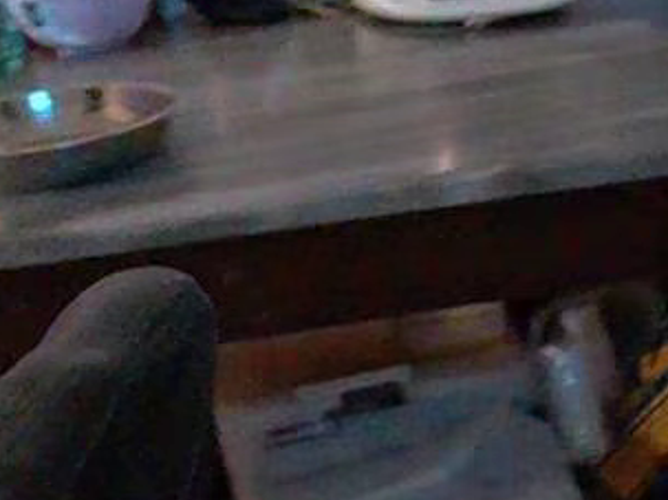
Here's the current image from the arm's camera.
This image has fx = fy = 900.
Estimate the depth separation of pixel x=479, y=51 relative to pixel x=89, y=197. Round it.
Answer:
9in
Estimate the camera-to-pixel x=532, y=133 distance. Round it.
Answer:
21in
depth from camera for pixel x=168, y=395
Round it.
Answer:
3in
